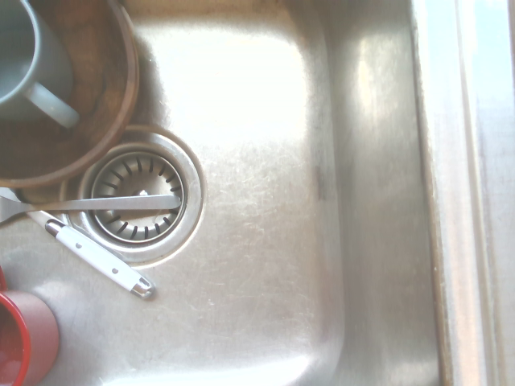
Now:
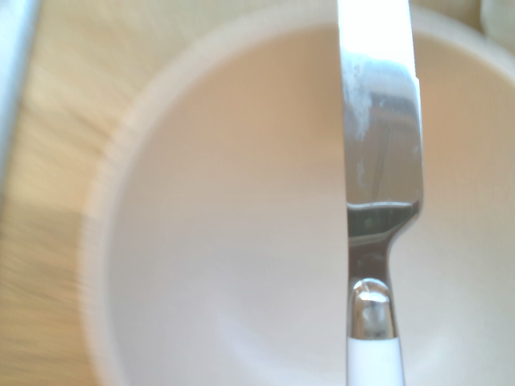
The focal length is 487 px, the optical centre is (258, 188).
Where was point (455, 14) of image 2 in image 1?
out of view
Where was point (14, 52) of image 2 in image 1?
out of view
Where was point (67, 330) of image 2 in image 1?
out of view
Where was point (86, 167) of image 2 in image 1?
out of view
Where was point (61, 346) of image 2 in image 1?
out of view
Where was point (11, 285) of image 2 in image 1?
out of view
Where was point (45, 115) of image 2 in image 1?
out of view
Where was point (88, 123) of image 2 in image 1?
out of view
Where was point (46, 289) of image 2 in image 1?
out of view
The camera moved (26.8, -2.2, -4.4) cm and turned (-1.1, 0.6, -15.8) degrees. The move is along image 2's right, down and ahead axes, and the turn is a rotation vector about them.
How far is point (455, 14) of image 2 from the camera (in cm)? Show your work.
Match in image 1: out of view, so can't triangulate
Depth by eye ≈ 26.4 cm
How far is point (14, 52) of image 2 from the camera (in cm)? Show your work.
Match in image 1: out of view, so can't triangulate
Depth by eye ≈ 24.0 cm
